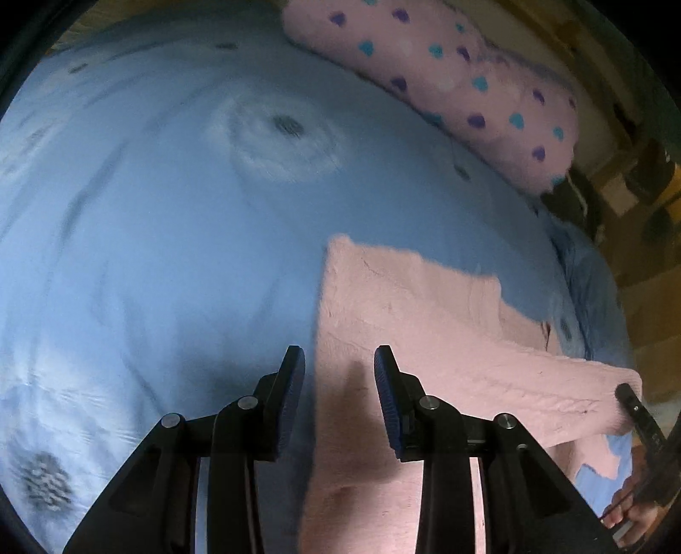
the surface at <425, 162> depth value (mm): 377
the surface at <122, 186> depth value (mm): 147
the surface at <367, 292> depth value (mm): 196
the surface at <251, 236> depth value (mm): 182
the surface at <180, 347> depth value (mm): 127
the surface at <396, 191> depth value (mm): 292
